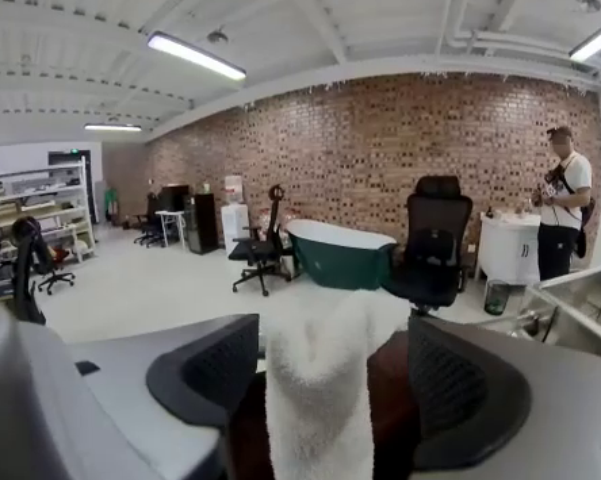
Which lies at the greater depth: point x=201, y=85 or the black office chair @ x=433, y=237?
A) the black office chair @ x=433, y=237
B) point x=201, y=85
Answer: B
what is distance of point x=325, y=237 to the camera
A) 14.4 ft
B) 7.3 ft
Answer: B
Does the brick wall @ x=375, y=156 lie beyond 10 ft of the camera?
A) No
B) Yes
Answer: A
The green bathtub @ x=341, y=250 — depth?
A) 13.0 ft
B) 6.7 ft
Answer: B
